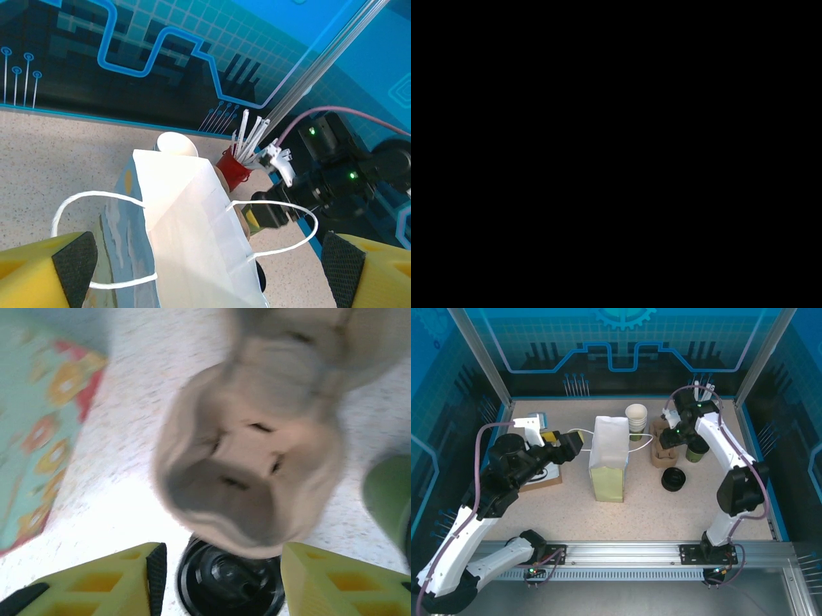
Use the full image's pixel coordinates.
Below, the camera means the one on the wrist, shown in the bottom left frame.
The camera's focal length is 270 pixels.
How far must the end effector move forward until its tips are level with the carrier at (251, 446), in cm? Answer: Looks like 10.6 centimeters.
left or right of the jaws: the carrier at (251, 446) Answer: Right, as far as I can tell.
